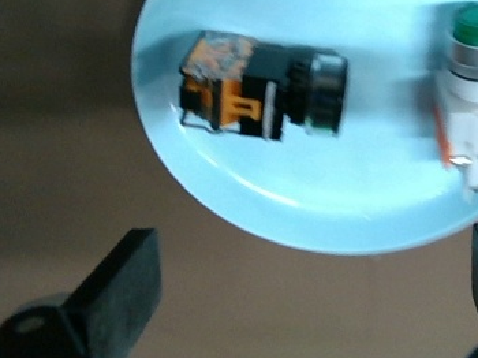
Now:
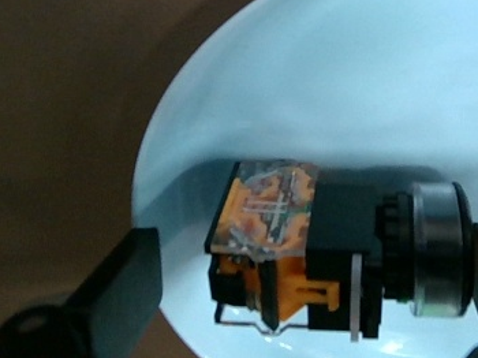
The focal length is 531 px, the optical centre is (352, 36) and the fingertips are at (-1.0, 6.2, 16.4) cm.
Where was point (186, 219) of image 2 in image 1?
[167, 69]
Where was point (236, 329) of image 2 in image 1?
[192, 130]
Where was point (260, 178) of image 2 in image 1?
[218, 41]
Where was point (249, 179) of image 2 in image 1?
[211, 41]
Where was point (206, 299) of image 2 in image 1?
[175, 111]
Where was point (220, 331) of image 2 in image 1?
[181, 131]
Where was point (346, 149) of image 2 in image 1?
[277, 34]
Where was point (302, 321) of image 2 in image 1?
[235, 128]
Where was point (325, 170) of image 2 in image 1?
[262, 42]
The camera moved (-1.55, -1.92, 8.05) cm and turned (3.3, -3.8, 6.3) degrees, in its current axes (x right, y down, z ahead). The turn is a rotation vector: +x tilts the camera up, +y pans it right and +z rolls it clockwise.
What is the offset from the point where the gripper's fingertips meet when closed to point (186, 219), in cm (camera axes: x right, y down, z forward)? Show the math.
In image 1: (167, 69)
Lens distortion: small
Without the rotation = (167, 69) rotated by (-3.3, 3.8, -6.3) degrees = (211, 117)
Disparity in y = 117 - 219 = -102 px
Pixels from centre = 117 - 36 = 81 px
Depth = (focal length × move down - pixels from centre × move ahead) / disparity = (531 × (-1.92) - 81 × 8.05) / (-102) = (-1019.52 - 652.05) / (-102) = -1671.57 / (-102) = 16.4 cm
Right of the camera = (x - centre x) × depth / focal length = (186 - 352) × 16.4 / 531 = -5.1 cm
Down from the camera = (y - centre y) × depth / focal length = (219 - 36) × 16.4 / 531 = 5.7 cm
Offset = (right, down, depth) - fingertips = (-5.1, 5.7, 16.4) - (-1.0, 6.2, 16.4) = (-4.1, -0.5, 0.0) cm
Between the fingers? maybe
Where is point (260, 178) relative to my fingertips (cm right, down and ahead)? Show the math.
In image 1: (218, 41)
Lens distortion: small
Without the rotation = (218, 41) rotated by (-3.3, 3.8, -6.3) degrees = (258, 84)
Disparity in y = 84 - 178 = -94 px
Pixels from centre = 84 - 36 = 48 px
Depth = (focal length × move down - pixels from centre × move ahead) / disparity = (531 × (-1.92) - 48 × 8.05) / (-94) = (-1019.52 - 386.4) / (-94) = -1405.92 / (-94) = 15.0 cm
Right of the camera = (x - centre x) × depth / focal length = (260 - 352) × 15.0 / 531 = -2.6 cm
Down from the camera = (y - centre y) × depth / focal length = (178 - 36) × 15.0 / 531 = 4.0 cm
Offset = (right, down, depth) - fingertips = (-2.6, 4.0, 15.0) - (-1.0, 6.2, 16.4) = (-1.6, -2.2, -1.4) cm
Between the fingers? no
